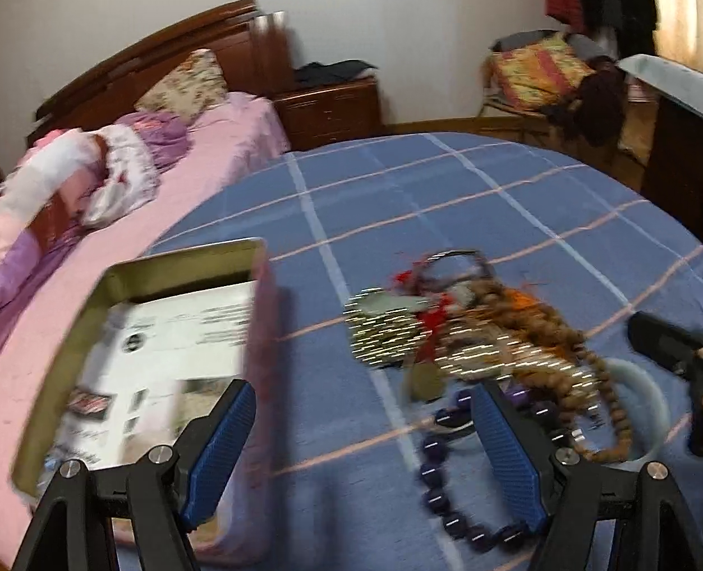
Query: The open pink tin box at (x=185, y=254) is it farther from camera than the spot at (x=552, y=62)?
A. Yes B. No
Result: B. No
Query: Camera-to-spot at (x=131, y=384) range?
A. 19.9 centimeters B. 10.8 centimeters
Result: A. 19.9 centimeters
Query: Kindly provide the distance between the spot at (x=552, y=62) and the spot at (x=197, y=44).
A. 380.6 centimeters B. 825.8 centimeters C. 175.4 centimeters D. 1791.9 centimeters
Result: C. 175.4 centimeters
Query: Distance of the spot at (x=467, y=432) from the lens?
A. 3.3 centimeters B. 15.8 centimeters C. 7.2 centimeters
Result: B. 15.8 centimeters
Query: How much distance separates the camera from the spot at (x=197, y=44)?
A. 98.6 centimeters B. 140.3 centimeters
Result: B. 140.3 centimeters
Query: Answer this for the image: the spot at (x=602, y=88) closer to the camera than the spot at (x=490, y=339)?
A. Yes B. No
Result: B. No
Query: Camera-to-spot at (x=633, y=184) range?
A. 85.9 centimeters B. 53.1 centimeters C. 32.9 centimeters D. 138.8 centimeters
Result: D. 138.8 centimeters
